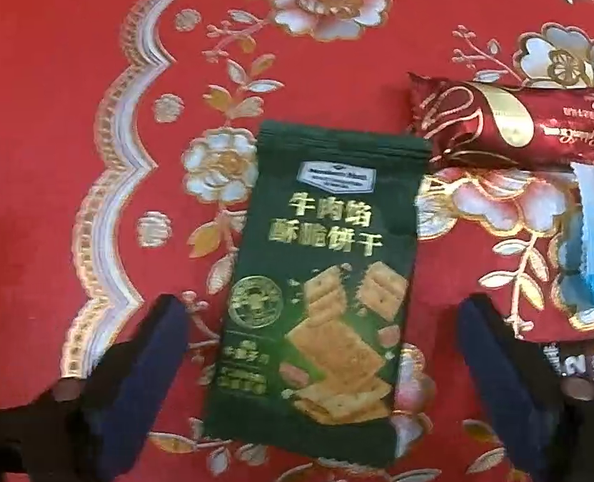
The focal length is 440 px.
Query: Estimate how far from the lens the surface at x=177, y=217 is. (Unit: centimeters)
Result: around 13.7 cm
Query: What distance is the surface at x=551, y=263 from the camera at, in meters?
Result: around 0.125 m
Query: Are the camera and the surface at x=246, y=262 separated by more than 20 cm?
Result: nope
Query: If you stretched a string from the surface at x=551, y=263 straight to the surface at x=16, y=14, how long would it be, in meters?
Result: around 0.267 m
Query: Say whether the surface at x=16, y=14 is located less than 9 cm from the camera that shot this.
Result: nope
